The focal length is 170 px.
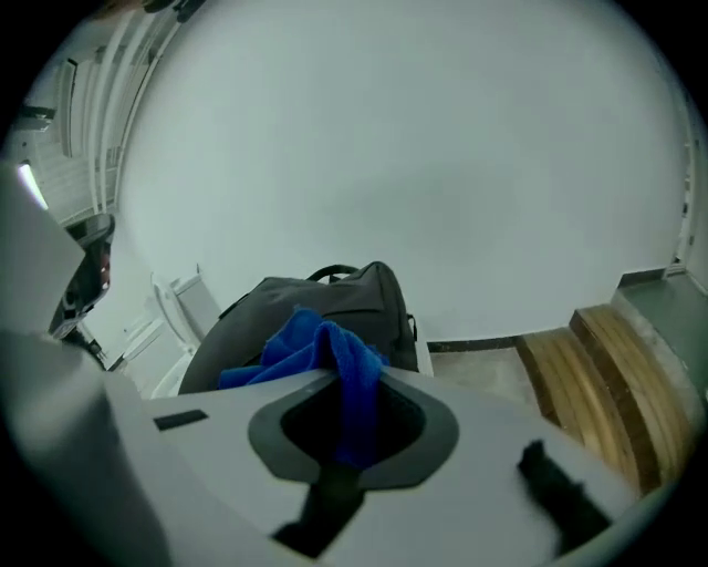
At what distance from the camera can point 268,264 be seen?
83.7 centimetres

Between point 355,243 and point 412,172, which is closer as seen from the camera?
point 412,172

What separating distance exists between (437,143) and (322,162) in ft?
1.27

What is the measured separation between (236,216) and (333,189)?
572mm

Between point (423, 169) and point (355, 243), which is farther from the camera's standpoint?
point (355, 243)

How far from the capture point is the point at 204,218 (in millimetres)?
802

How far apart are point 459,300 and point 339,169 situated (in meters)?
0.69

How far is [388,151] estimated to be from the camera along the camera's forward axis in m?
0.45

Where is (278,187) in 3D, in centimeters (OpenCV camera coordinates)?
(-32.0, -38.7, 60.7)

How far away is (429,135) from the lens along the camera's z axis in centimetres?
39.2

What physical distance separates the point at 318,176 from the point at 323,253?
310 millimetres

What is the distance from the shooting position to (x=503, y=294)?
0.56 meters

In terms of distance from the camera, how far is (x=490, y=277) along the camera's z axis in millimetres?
551

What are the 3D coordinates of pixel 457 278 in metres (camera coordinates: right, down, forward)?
(0.399, -0.009, 0.595)

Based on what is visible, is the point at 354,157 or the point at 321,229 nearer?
the point at 354,157

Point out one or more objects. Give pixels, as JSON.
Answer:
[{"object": "backpack", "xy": [300, 301]}, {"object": "blue cloth", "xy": [321, 344]}]

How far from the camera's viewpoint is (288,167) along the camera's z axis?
1.810 ft

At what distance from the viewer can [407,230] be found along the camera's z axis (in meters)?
0.56
